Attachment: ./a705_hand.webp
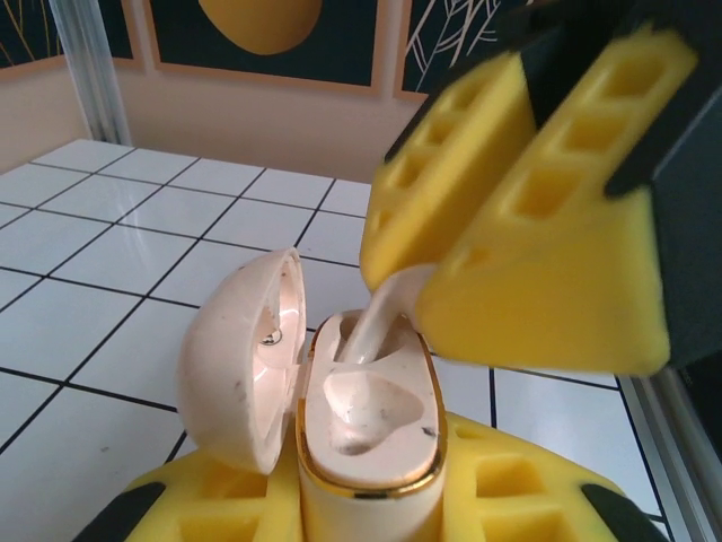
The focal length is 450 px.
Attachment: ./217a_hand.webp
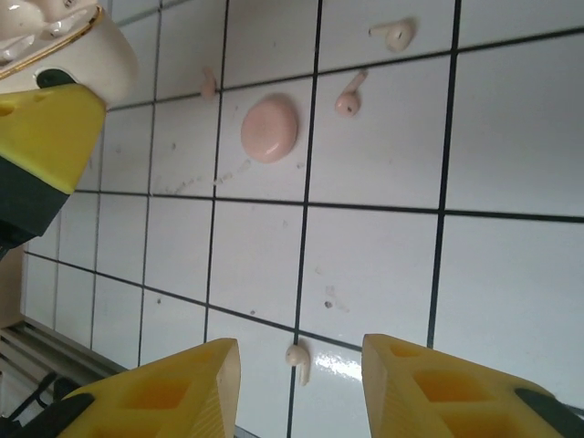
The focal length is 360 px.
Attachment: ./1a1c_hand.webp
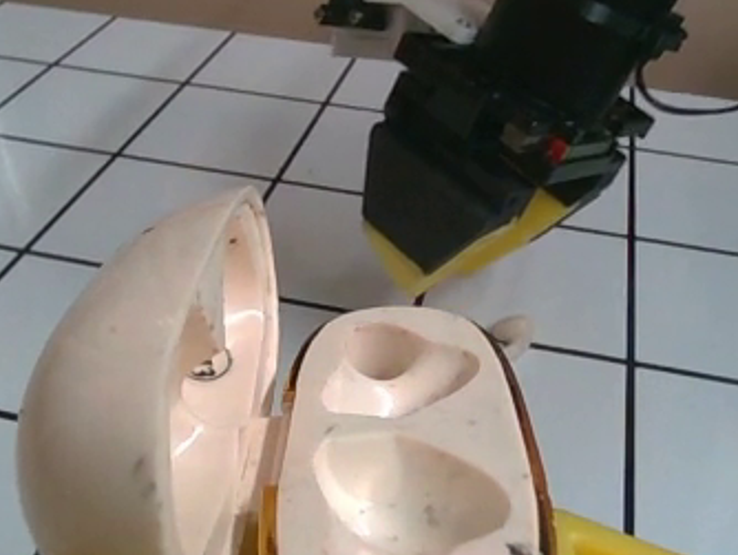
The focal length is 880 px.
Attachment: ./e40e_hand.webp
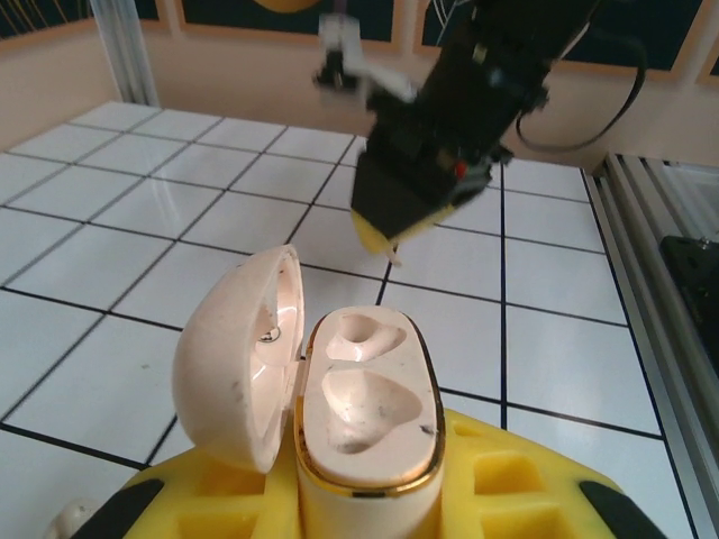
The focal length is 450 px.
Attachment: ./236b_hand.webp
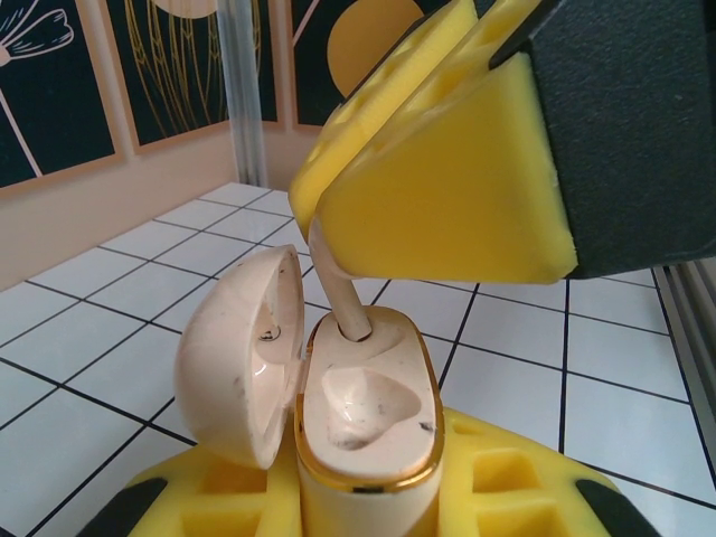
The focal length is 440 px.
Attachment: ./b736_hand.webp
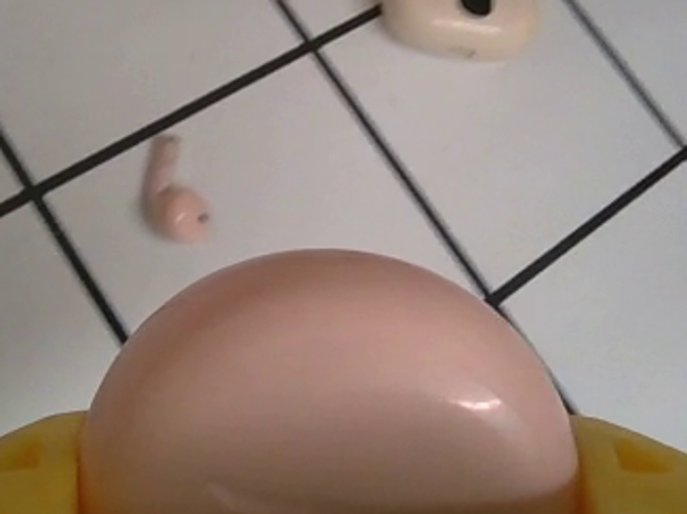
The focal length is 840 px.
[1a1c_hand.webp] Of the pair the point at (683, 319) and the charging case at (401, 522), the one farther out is the point at (683, 319).
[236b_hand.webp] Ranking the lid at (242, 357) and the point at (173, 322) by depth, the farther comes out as the point at (173, 322).
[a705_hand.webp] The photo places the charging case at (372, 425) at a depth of 2.8 inches.
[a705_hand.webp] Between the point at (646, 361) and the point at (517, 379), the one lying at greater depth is the point at (517, 379).
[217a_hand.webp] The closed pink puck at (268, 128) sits 11.0 inches from the camera.
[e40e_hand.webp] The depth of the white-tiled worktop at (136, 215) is 17.6 inches.
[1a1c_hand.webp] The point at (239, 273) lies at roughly 3.7 inches from the camera.
